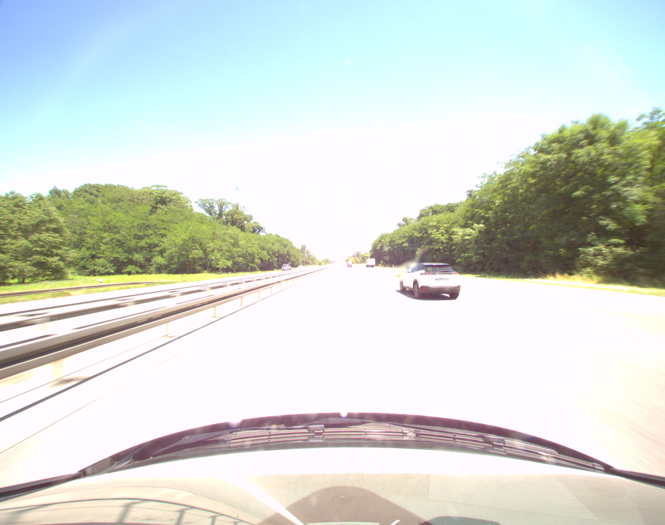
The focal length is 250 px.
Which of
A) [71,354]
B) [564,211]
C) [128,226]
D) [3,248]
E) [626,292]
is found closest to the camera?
[71,354]

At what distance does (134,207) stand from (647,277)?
8545 centimetres

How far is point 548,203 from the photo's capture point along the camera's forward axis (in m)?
20.9

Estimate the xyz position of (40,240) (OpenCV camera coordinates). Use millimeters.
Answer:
(-44939, -3029, 37721)

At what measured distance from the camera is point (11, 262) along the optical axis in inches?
1382

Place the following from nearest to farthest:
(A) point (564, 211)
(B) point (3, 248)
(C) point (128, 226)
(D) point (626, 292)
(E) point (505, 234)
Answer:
1. (D) point (626, 292)
2. (A) point (564, 211)
3. (E) point (505, 234)
4. (B) point (3, 248)
5. (C) point (128, 226)

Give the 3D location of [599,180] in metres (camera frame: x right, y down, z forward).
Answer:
(19.77, -6.01, 18.77)

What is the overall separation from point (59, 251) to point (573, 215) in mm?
67046

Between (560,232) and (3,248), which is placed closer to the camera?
(560,232)

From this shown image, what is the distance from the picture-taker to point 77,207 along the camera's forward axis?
205 feet

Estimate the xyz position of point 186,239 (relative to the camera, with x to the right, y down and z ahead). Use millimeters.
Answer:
(-35398, -4949, 58585)

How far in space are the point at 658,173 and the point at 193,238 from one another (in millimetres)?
70448

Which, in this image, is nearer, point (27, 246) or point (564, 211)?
point (564, 211)

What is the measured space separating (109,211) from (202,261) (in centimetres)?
2355

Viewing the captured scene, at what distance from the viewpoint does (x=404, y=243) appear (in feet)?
227

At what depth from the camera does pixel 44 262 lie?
127 feet

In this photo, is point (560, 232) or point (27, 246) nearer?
point (560, 232)

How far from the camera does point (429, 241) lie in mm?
57063

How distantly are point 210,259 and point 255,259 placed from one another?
52.4 ft

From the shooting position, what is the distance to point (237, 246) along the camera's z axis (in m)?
68.7

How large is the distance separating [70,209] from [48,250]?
30192mm

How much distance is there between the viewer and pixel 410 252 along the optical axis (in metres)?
71.4

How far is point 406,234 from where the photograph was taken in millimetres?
71133
